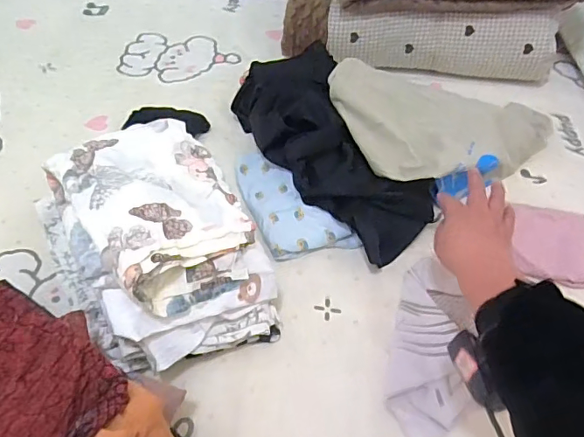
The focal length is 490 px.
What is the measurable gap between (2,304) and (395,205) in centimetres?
46.2

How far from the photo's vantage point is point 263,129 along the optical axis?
0.716m

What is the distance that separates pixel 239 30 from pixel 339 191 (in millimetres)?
514

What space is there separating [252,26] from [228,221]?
627 millimetres

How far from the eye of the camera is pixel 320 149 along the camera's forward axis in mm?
682

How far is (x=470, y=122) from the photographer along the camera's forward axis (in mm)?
700

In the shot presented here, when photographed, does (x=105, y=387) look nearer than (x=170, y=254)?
Yes

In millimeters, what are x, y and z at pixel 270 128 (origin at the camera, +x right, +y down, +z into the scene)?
(-31, -131, 710)

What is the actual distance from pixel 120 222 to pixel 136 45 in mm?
612

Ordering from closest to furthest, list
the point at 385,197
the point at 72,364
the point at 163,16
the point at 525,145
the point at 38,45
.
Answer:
the point at 72,364, the point at 385,197, the point at 525,145, the point at 38,45, the point at 163,16

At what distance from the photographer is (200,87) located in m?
0.859

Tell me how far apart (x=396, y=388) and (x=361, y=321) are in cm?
8.7

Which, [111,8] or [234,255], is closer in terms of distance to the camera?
[234,255]

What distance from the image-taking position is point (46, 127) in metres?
0.766

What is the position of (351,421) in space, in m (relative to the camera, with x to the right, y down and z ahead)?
(0.061, 0.207, 0.499)

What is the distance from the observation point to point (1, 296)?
417mm

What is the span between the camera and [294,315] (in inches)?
22.82

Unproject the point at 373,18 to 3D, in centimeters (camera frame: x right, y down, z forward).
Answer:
(14.1, -34.4, 84.3)

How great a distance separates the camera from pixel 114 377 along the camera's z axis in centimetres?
39.3

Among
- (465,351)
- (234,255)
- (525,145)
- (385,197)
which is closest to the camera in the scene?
(465,351)

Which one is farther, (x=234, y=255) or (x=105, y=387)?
(x=234, y=255)

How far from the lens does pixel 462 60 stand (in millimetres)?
878

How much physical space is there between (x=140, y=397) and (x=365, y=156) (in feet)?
1.445
